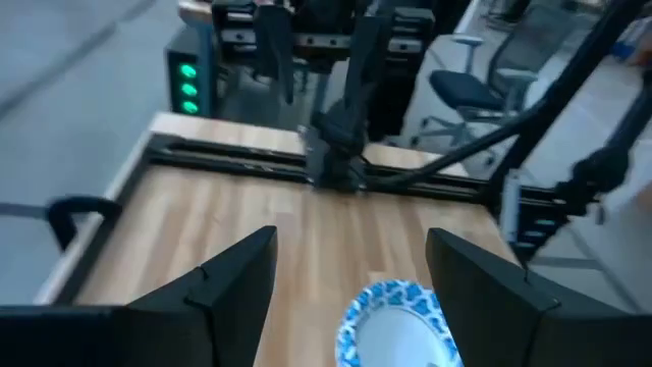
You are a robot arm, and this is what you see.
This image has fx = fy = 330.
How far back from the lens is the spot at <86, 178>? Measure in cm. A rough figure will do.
around 165 cm
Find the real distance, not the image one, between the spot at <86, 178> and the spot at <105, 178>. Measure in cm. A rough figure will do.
around 9 cm
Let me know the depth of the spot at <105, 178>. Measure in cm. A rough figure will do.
around 167 cm
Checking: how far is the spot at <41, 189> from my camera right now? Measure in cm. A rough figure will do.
around 154 cm
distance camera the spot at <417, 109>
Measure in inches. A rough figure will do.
around 118 in
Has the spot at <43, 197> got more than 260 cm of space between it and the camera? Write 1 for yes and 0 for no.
0
